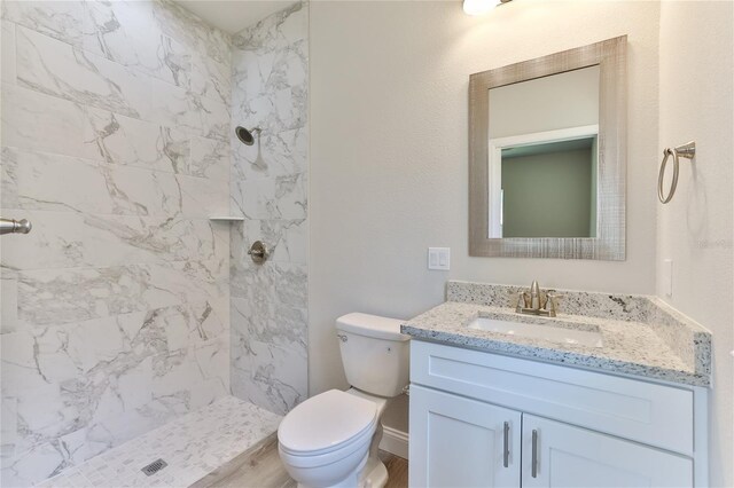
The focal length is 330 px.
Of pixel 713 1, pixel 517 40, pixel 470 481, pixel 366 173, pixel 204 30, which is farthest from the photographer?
pixel 204 30

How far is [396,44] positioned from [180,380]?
2.40 metres

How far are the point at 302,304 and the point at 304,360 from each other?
355 mm

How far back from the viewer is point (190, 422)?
6.84 feet

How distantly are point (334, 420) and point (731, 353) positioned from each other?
1.23 m

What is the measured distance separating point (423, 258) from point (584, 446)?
3.14 feet

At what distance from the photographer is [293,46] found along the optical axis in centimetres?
209

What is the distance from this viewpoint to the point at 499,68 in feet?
4.86

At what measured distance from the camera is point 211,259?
2.32 metres

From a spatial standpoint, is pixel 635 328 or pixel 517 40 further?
pixel 517 40

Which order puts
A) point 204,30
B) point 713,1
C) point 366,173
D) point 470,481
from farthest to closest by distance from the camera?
point 204,30 → point 366,173 → point 470,481 → point 713,1

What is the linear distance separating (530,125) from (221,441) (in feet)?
7.61

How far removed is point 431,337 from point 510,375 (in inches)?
10.5

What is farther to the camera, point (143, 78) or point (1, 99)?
point (143, 78)

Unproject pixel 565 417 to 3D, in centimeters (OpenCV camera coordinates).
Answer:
(57, 50, 94)

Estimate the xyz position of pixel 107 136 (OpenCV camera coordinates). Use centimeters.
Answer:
(-141, -58, 179)

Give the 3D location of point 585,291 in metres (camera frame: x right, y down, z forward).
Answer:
(0.88, 0.19, 1.33)

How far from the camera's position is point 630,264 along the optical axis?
4.17ft

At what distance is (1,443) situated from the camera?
145 cm

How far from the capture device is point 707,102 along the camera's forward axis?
0.82 meters

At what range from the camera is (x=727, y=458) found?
0.71m

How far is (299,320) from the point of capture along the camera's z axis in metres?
2.09

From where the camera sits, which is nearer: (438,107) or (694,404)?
(694,404)
